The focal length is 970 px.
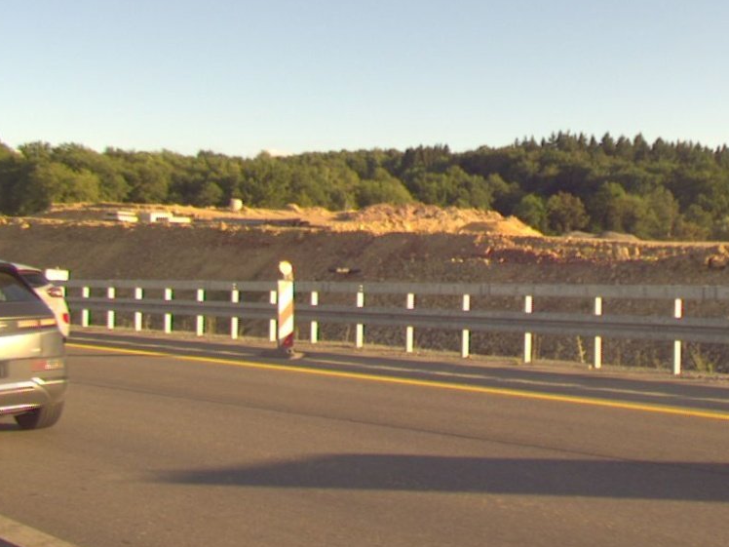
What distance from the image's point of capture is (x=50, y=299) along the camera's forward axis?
8.26m

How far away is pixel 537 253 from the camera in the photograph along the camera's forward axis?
994 inches

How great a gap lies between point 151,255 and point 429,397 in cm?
2935

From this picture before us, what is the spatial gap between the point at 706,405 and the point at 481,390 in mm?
2735

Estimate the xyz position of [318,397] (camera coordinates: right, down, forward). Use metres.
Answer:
(-0.49, 1.35, 11.10)

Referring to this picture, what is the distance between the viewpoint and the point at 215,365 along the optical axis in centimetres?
1523

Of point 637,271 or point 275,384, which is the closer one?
point 275,384

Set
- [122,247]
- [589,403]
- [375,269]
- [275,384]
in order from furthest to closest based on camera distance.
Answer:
[122,247], [375,269], [275,384], [589,403]

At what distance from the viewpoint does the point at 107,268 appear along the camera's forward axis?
4000 centimetres

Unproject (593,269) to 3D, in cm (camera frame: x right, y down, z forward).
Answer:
(544, -9, 2266)

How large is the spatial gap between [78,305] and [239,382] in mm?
4769

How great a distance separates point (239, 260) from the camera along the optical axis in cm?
3439

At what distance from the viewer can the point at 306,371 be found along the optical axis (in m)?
13.9

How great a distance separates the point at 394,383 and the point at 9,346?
18.3 ft

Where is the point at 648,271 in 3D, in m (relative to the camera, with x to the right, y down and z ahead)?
(6.43, -0.03, 21.41)

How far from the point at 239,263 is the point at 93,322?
2638 centimetres

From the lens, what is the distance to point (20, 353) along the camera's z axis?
755cm

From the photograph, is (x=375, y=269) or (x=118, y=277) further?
(x=118, y=277)

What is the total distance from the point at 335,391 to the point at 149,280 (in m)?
26.2

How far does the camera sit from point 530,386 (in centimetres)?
1154

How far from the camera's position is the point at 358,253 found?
30.1 meters

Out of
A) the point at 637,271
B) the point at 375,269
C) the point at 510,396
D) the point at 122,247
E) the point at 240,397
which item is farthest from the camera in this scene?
the point at 122,247

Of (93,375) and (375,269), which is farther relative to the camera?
(375,269)
